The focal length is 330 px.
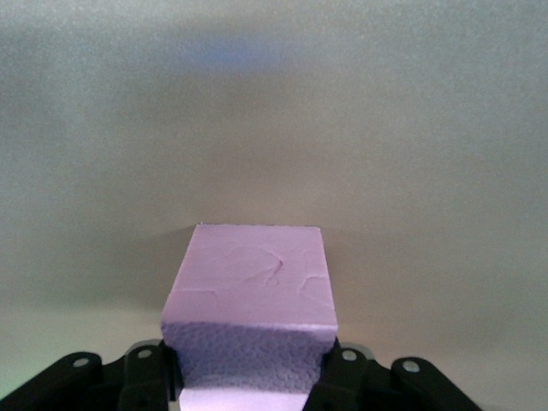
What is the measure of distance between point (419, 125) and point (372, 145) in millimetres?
20

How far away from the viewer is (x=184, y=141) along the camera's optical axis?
139 millimetres

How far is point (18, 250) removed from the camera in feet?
0.564

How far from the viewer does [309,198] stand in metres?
0.152

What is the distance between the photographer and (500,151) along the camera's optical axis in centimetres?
13.8

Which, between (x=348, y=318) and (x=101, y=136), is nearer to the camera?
(x=101, y=136)

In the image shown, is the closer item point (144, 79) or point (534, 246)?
point (144, 79)

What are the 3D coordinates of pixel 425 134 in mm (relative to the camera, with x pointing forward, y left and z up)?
(135, -61, 31)

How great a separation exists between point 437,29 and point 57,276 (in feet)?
0.701

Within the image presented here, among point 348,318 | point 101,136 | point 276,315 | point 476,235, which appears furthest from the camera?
point 348,318

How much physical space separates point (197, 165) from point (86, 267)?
0.091 m

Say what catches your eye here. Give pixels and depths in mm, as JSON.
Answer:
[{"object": "pink block", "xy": [249, 283], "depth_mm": 123}]

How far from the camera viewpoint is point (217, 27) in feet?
0.383

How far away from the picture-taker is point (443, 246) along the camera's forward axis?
6.44 inches

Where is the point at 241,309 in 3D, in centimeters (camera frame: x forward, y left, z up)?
(11.2, 1.2, -3.4)

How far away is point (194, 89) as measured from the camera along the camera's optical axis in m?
0.128

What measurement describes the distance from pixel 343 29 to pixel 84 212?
140mm

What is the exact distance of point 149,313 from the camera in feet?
0.638
